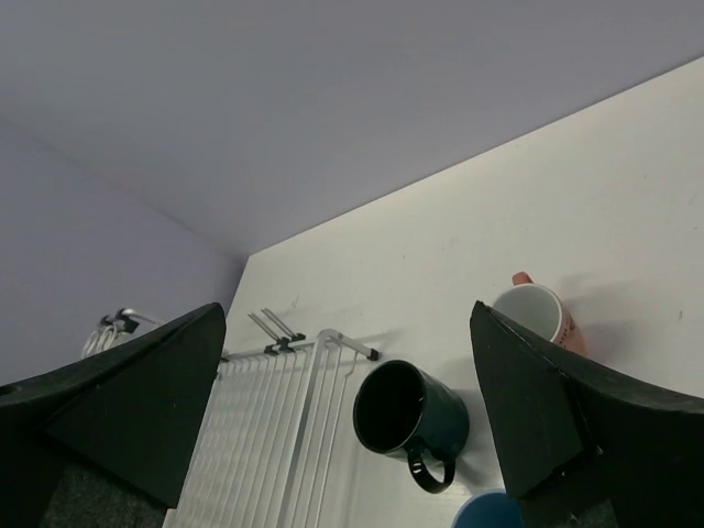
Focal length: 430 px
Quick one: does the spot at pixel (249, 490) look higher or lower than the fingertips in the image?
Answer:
lower
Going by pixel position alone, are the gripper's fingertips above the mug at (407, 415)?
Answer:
yes
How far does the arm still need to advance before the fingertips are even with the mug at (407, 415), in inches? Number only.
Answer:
3.7
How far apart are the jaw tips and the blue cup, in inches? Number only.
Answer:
9.0
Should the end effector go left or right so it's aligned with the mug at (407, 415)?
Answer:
right
